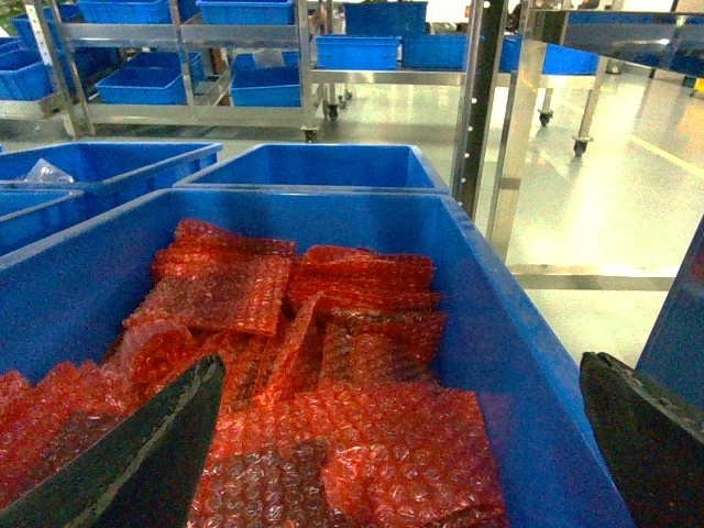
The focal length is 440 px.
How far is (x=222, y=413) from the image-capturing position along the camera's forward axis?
0.284 meters

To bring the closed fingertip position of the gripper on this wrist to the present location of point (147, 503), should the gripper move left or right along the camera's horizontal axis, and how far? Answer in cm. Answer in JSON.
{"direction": "left", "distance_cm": 4.2}

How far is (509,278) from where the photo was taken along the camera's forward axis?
0.287m

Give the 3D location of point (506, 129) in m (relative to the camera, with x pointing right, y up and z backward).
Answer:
(0.247, 0.242, -0.742)

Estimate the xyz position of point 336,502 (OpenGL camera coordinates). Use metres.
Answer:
(-0.011, -0.109, -0.209)

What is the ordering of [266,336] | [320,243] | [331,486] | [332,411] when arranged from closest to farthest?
[331,486], [332,411], [266,336], [320,243]

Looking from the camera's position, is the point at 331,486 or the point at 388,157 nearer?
the point at 331,486

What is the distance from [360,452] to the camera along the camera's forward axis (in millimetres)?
227

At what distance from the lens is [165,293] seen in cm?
41.8

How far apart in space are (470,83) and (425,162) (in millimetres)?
146

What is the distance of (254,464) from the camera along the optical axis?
0.751ft

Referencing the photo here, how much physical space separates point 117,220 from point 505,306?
0.352m

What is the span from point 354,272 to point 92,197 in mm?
345

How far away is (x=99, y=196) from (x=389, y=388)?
0.465 m

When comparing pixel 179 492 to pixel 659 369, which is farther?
pixel 659 369

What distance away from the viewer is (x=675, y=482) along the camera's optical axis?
75 millimetres

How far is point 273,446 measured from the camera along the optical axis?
241 mm

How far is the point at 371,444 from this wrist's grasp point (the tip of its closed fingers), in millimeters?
146

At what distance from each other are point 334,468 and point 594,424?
6.16 inches

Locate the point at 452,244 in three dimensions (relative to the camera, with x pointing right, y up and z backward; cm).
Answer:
(8.4, 2.5, -40.2)

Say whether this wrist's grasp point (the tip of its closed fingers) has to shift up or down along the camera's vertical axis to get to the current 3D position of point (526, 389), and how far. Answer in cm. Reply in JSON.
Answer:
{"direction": "down", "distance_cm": 3.3}

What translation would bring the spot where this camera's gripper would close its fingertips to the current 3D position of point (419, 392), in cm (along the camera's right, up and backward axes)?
(2.8, -5.1, -17.1)

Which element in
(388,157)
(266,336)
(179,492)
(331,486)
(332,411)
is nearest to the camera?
(179,492)

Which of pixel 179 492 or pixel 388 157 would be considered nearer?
pixel 179 492

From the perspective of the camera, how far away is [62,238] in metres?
0.342

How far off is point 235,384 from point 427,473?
6.31 inches

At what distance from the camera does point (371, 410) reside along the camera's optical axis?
0.254 m
